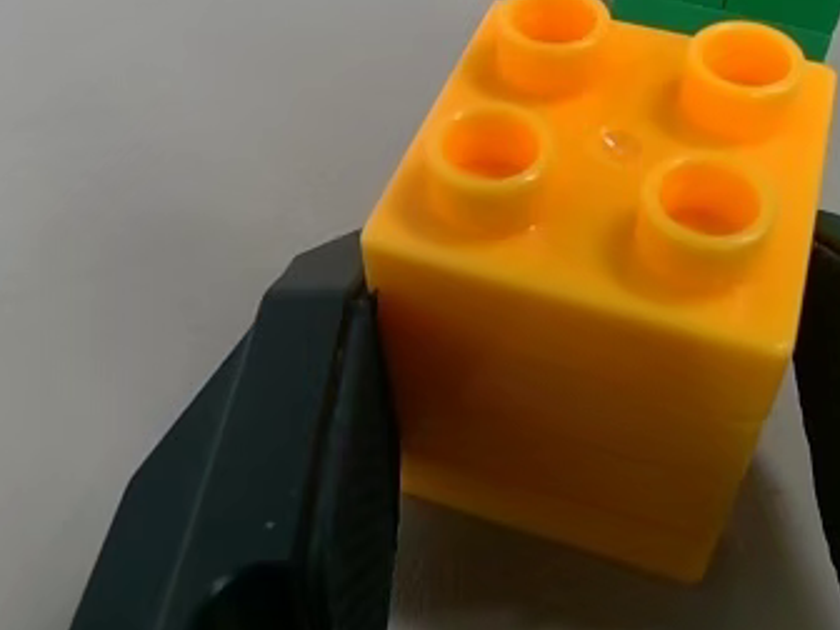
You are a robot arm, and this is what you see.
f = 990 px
If x were measured rightward from the left edge, which of the yellow-orange cube located at <588, 236> and the image centre would have the higher x, the centre or the object?
Answer:
the object
Tapping the yellow-orange cube located at <588, 236> on its right edge sends it which way, toward the centre or away from the centre of the image?
Answer:
toward the centre
